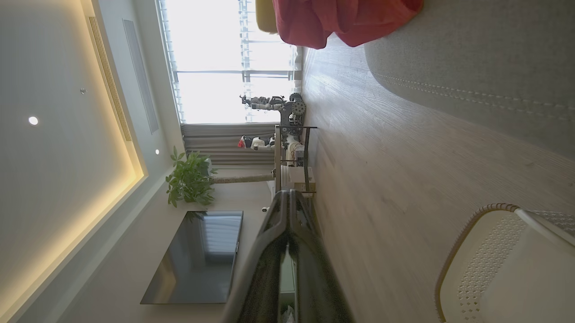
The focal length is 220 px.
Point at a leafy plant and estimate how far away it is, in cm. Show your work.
Position in the image: (190, 181)
Endpoints: (165, 177), (210, 174)
Apparent size = √((210 - 165)² + (177 - 174)²) = 45 px
Real size ≈ 74.6 cm
Distance = focal length · real size / apparent size = 220 · 74.6 / 45 = 364.7 cm
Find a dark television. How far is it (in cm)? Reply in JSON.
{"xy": [194, 272], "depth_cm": 234.6}
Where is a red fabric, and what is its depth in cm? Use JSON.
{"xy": [362, 20], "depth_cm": 27.8}
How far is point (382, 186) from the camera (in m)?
1.042
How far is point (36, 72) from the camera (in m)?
2.095
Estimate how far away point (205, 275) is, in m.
2.300
